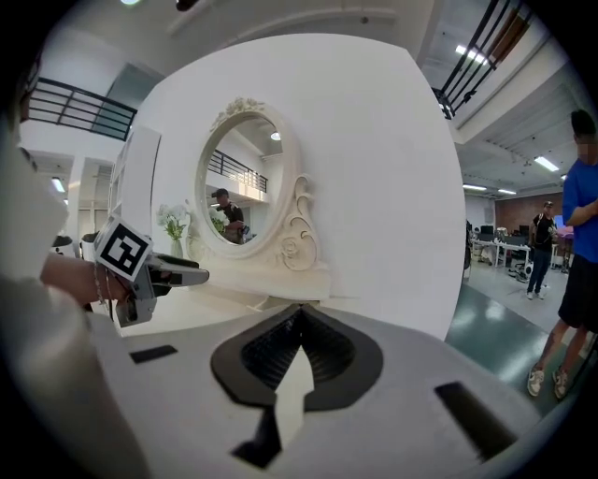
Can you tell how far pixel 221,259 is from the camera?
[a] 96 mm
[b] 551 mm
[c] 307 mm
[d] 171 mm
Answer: b
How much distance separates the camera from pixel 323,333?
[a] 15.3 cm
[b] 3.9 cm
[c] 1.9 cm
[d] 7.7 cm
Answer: d
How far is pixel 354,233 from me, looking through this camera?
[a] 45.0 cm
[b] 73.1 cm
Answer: a
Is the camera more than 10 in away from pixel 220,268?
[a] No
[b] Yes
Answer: b
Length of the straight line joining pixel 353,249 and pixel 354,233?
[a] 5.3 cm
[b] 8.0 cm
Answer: a
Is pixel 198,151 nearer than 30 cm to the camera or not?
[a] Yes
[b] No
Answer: b
